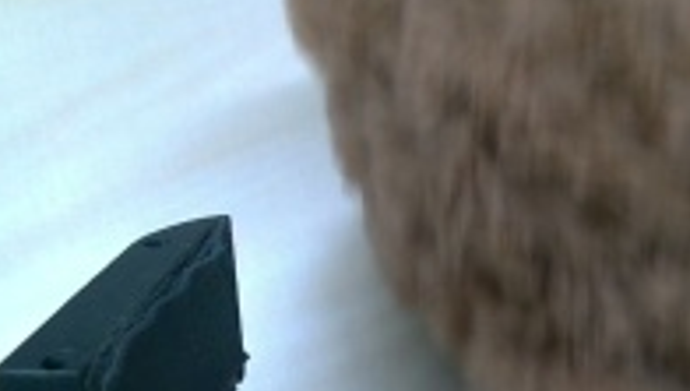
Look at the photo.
viewer distance to the brown plush teddy bear at (624, 195): 14.3 cm
viewer distance to point (540, 332): 15.1 cm
viewer distance to point (561, 272): 14.8 cm
viewer distance to point (308, 170): 22.7 cm
viewer distance to point (61, 15): 26.6 cm
viewer distance to point (163, 357): 8.1 cm
point (230, 54) z-depth: 25.5 cm
estimated 3D distance, the brown plush teddy bear at (624, 195) to point (230, 54): 15.1 cm
